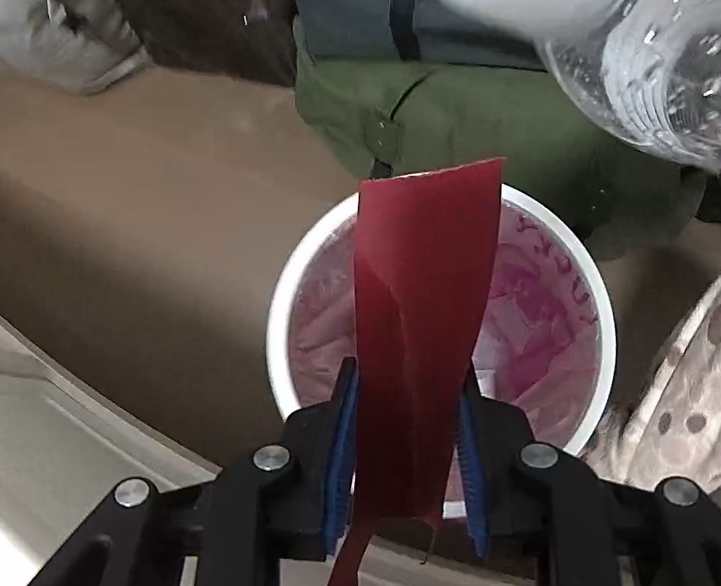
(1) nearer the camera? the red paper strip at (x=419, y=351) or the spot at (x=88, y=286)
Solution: The red paper strip at (x=419, y=351)
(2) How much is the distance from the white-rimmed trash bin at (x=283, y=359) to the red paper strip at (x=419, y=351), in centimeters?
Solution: Approx. 22.2 cm
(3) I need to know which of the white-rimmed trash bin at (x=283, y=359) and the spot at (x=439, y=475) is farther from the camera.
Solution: The white-rimmed trash bin at (x=283, y=359)
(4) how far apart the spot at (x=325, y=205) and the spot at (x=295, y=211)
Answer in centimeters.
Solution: Approx. 4.4 cm
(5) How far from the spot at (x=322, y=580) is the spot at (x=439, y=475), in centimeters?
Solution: Approx. 26.7 cm
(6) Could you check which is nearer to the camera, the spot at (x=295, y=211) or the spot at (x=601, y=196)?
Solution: The spot at (x=601, y=196)
